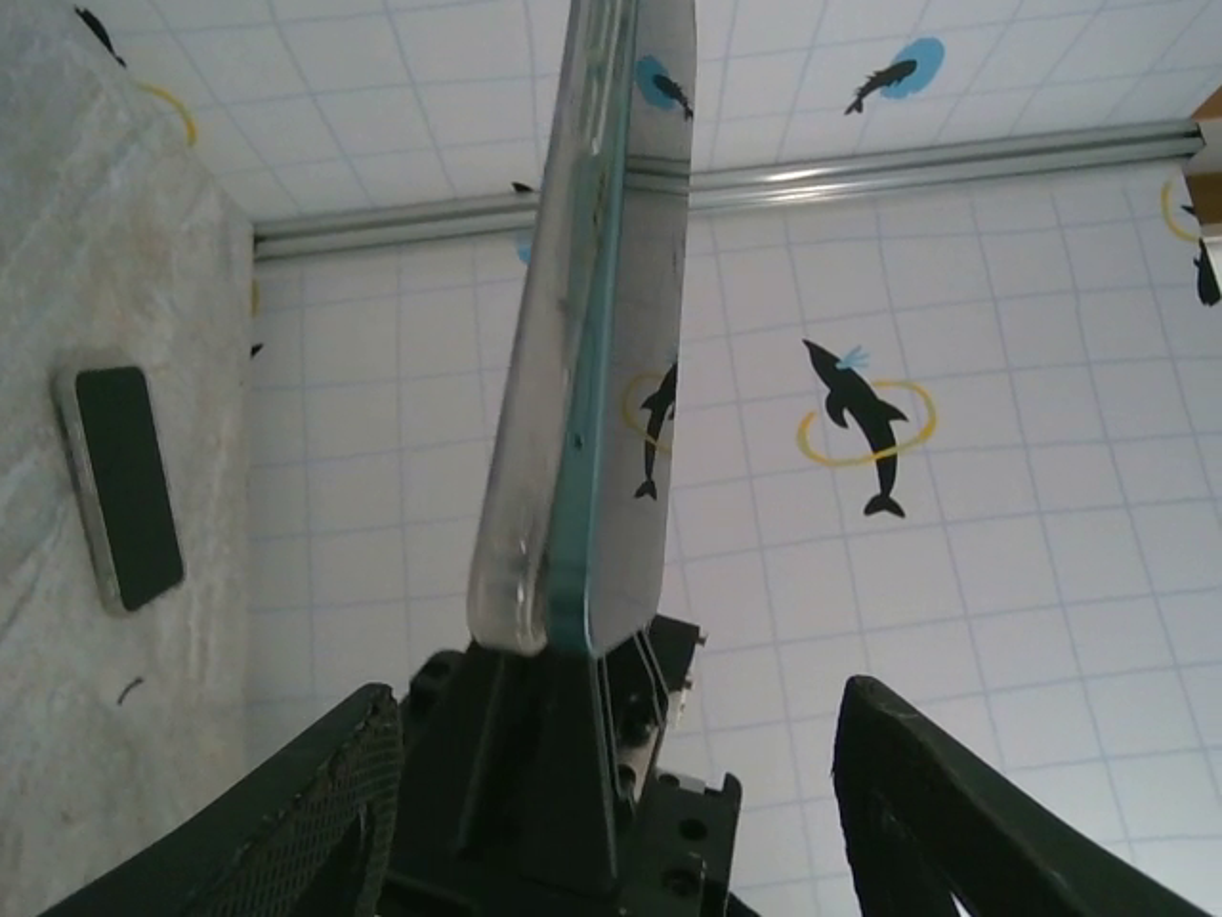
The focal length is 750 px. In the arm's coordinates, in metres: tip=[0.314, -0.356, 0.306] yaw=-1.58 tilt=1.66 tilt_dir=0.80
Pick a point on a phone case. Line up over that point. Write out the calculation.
Phone case: at (556, 383)
Where the gripper would land: left of the picture
Error right in the picture ≈ -0.051 m (as if seen from straight overhead; perspective puts the point's pixel right of the landing spot)
Error up in the picture ≈ 0.007 m
Picture right, in the arm's axes = (cos(yaw), sin(yaw)) = (cos(-1.58), sin(-1.58)) = (-0.009, -1.000)
Picture up, in the arm's axes = (-sin(yaw), cos(yaw)) = (1.000, -0.009)
Move = error right · picture right + error up · picture up = -0.051 · (-0.009, -1.000) + 0.007 · (1.000, -0.009) = (0.007, 0.051) m
New position = tip + move = (0.314, -0.356) + (0.007, 0.051) = (0.321, -0.305) m
Length of the move = √(0.007² + 0.051²) = 0.051 m
Lined up to begin with (within 0.02 m)? 0.051 ≥ 0.02, so no
